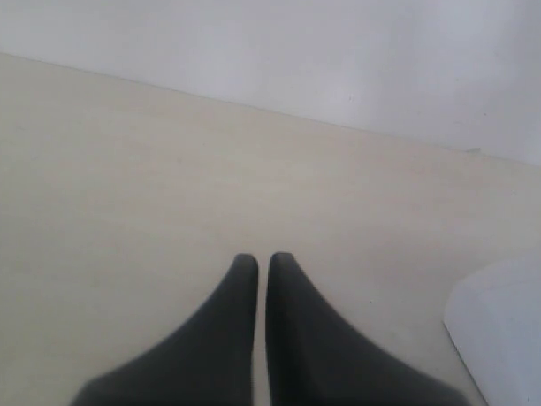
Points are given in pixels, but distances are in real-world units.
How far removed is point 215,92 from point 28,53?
0.897 ft

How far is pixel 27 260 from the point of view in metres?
0.336

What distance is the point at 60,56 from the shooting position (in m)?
0.632

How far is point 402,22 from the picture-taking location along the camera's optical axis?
589 millimetres

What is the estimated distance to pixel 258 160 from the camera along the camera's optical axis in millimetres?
535

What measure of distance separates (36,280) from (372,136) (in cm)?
51.0

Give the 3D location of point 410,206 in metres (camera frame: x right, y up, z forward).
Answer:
(0.169, -0.004, 0.527)

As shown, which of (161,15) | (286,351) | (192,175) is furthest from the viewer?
(161,15)

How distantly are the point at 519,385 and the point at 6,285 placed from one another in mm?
348

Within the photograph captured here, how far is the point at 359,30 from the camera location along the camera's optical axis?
59.7cm

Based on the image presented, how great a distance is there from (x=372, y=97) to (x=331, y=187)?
213 millimetres

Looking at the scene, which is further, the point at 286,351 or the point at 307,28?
the point at 307,28

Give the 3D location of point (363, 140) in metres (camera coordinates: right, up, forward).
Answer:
(0.142, 0.096, 0.659)

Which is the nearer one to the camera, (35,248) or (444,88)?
(35,248)

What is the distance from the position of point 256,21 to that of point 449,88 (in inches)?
11.86

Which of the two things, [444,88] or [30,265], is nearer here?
[30,265]

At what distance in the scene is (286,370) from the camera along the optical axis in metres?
0.073

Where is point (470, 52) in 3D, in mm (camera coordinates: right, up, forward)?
(282, 212, 612)

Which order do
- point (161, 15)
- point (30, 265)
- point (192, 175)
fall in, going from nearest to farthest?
point (30, 265)
point (192, 175)
point (161, 15)

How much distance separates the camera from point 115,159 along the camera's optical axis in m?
0.470

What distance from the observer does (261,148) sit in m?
0.565

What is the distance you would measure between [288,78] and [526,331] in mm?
468

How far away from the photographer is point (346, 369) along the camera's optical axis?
64 mm
